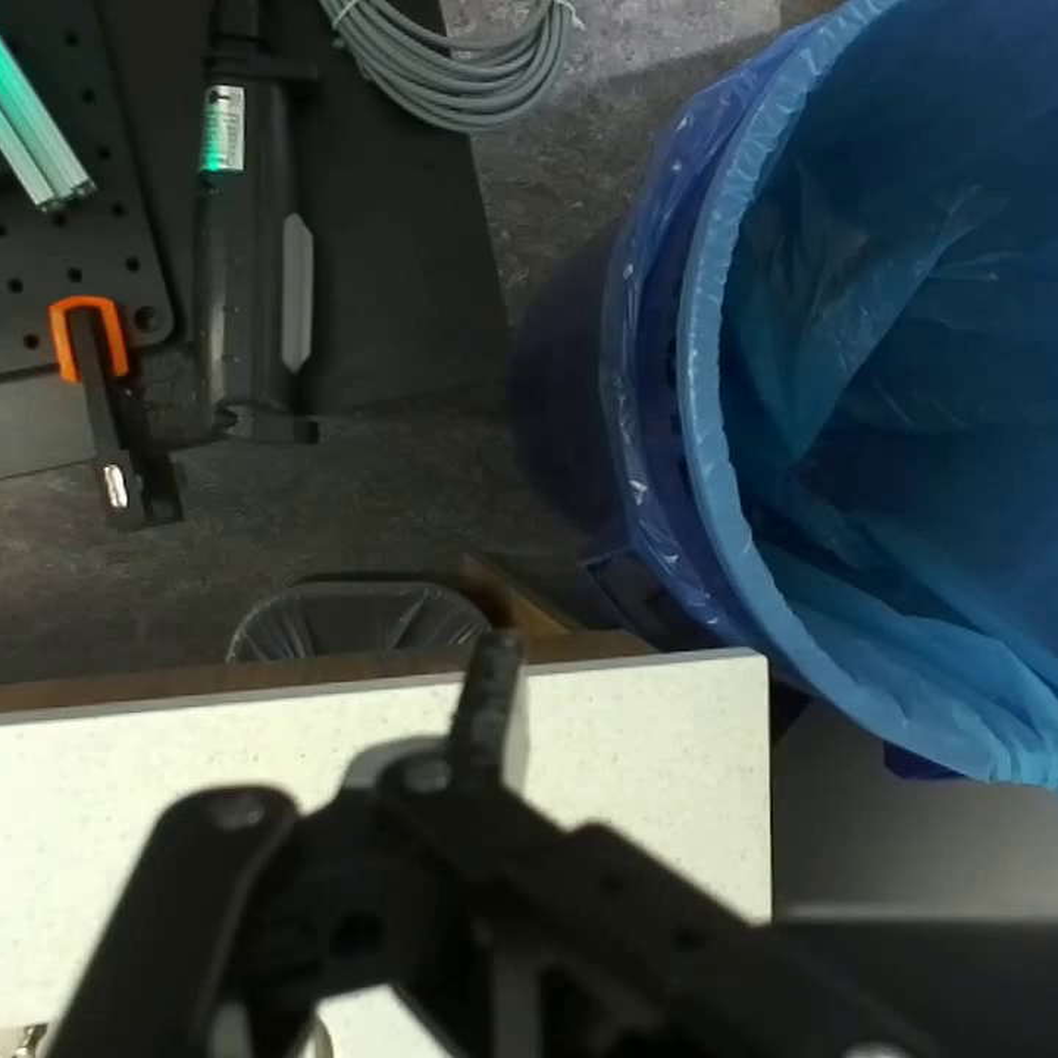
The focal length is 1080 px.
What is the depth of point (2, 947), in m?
0.526
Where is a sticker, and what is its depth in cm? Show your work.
Position in the image: (224, 130)
Endpoints: (221, 173), (229, 85)
Span in pixels = √((229 − 221)² + (173 − 85)²) = 88 px
Physical span ≈ 4.0 cm
Distance = focal length × physical span ÷ span in pixels = 1080 × 4.0 ÷ 88 = 49.1 cm
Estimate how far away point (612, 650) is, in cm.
70.3
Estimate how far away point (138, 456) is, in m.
0.492
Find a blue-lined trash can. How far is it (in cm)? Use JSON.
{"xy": [695, 347], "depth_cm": 64.6}
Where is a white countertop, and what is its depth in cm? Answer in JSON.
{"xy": [675, 758], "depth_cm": 61.2}
